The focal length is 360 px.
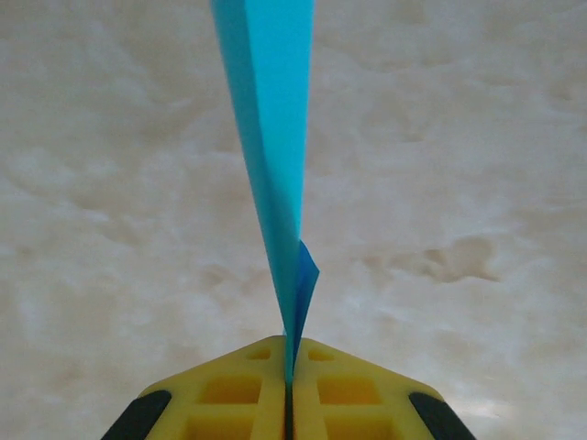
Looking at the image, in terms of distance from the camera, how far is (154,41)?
0.215m

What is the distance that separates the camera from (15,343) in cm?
23.0

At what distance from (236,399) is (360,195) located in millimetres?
160

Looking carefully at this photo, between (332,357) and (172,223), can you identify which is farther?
(172,223)

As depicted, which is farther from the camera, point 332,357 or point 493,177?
point 493,177

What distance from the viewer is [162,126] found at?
0.217 m

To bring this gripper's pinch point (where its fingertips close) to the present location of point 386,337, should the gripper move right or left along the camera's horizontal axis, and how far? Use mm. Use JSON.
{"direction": "right", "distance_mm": 59}

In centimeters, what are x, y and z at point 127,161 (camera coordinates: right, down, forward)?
(-9.8, -3.8, 22.0)

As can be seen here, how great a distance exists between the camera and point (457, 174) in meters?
0.209

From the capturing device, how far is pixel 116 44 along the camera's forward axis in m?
0.216

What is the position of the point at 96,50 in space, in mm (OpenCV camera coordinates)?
(-116, -105, 217)

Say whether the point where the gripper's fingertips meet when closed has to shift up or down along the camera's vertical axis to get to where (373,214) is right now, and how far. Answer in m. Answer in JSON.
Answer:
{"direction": "up", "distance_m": 0.040}

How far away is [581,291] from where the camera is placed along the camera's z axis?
209 mm

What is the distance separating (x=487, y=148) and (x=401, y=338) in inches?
4.83

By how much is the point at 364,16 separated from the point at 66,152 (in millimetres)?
197

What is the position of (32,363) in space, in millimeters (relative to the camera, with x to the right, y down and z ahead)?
(-165, 91, 230)

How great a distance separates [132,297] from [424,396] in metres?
0.203

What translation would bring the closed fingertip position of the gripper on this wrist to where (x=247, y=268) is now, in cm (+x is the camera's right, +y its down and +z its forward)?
(-2.5, -0.7, 12.6)

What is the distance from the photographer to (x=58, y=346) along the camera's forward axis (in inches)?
9.01

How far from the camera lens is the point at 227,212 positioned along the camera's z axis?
0.218 metres

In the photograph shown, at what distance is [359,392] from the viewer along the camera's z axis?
0.235 feet

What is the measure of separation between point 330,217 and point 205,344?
0.110m

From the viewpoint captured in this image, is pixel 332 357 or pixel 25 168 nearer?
pixel 332 357

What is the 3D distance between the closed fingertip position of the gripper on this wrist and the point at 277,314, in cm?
12.9
